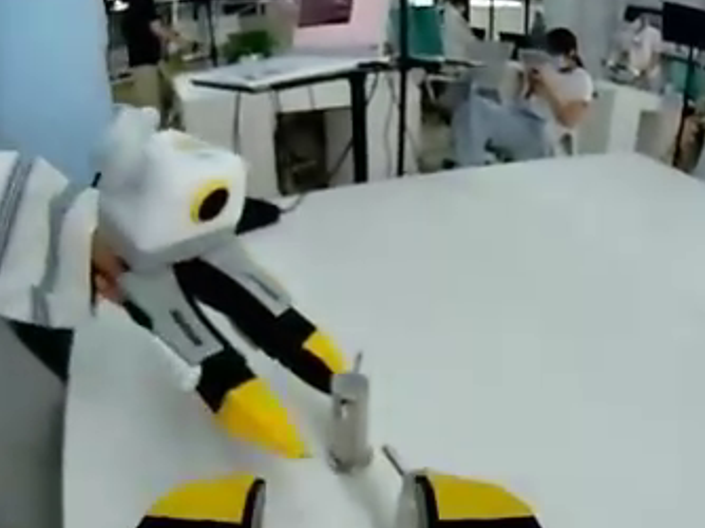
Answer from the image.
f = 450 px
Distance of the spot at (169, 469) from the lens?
234 millimeters
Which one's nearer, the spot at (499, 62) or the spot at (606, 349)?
the spot at (606, 349)
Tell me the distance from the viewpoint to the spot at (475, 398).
290 millimeters
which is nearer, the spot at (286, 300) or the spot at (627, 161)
the spot at (286, 300)
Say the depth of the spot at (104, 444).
245 millimeters
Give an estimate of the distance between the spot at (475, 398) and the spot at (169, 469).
206 millimeters
